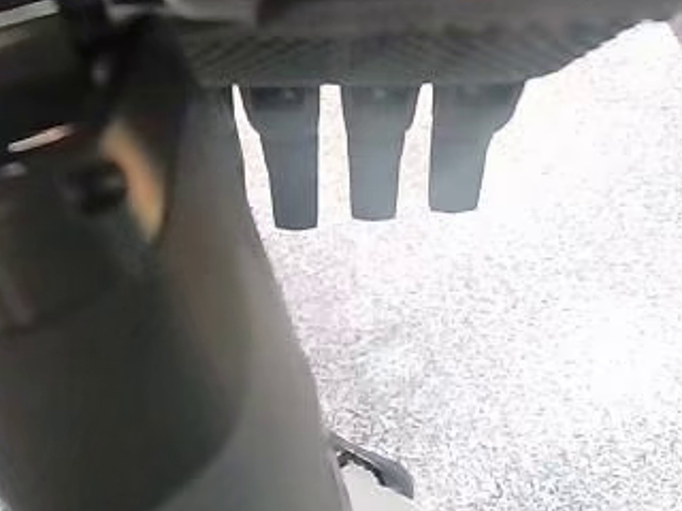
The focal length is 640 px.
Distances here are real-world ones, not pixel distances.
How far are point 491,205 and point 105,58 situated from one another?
1.933 feet

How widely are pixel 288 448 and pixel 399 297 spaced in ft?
1.72

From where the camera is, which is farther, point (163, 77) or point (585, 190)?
point (585, 190)

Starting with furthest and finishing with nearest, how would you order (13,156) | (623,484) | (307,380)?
1. (623,484)
2. (307,380)
3. (13,156)

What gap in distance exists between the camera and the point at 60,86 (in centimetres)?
5.9

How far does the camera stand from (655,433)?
0.59m

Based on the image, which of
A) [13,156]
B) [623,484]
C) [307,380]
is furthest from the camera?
[623,484]

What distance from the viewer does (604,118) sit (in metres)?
0.65

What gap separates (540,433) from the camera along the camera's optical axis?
0.58 metres

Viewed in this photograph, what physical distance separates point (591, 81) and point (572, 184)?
110 millimetres

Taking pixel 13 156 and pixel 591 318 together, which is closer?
pixel 13 156

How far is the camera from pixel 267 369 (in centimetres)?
7.4

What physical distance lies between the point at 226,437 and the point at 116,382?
0.58 inches

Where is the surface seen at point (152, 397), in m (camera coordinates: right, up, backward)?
(-0.019, -0.015, -0.065)

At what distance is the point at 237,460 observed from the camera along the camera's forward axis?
73 millimetres

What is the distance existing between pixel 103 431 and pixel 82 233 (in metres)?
0.02

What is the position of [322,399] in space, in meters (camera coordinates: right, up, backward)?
(-0.016, -0.131, -0.579)

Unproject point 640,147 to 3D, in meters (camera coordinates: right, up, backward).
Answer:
(0.294, 0.105, -0.643)

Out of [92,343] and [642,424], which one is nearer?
[92,343]

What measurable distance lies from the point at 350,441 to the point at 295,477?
51.3 centimetres

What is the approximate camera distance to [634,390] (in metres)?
0.59

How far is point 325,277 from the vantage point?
0.60 m

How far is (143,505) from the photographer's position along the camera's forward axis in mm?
71
